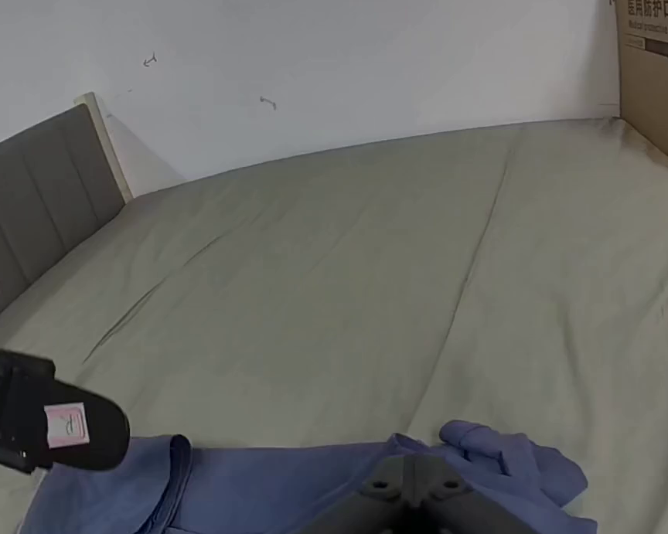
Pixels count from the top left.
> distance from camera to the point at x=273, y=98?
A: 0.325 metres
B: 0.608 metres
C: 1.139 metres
C: 1.139 metres
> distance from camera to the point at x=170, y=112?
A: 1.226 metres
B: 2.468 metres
A: 1.226 metres
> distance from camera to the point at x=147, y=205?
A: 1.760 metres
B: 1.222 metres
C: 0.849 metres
B: 1.222 metres
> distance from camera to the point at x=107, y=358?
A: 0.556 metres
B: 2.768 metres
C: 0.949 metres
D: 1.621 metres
A: 0.556 metres
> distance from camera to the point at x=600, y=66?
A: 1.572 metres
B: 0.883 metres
B: 0.883 metres
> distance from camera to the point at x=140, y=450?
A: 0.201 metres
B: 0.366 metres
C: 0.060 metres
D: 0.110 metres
B: 0.366 metres
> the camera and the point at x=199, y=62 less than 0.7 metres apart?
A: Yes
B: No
B: No
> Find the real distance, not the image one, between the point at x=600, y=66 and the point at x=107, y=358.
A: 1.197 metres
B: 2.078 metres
A: 1.197 metres
